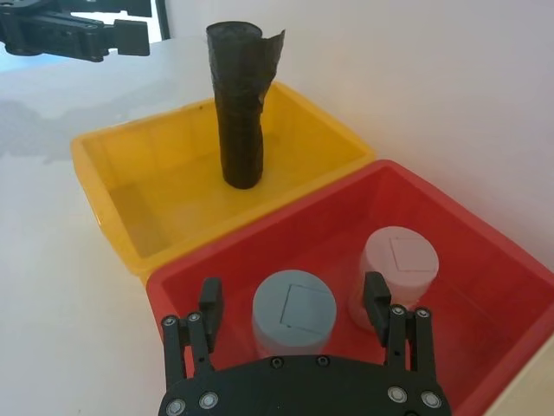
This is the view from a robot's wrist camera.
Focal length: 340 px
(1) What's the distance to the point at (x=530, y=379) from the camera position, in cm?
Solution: 25.7 cm
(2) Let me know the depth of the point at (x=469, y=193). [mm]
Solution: 334 mm
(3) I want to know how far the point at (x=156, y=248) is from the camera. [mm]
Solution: 322 mm
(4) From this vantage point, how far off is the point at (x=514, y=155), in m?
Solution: 0.287 m
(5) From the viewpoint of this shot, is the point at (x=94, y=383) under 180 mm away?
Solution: No
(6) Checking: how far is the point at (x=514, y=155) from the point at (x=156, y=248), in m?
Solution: 0.328 m
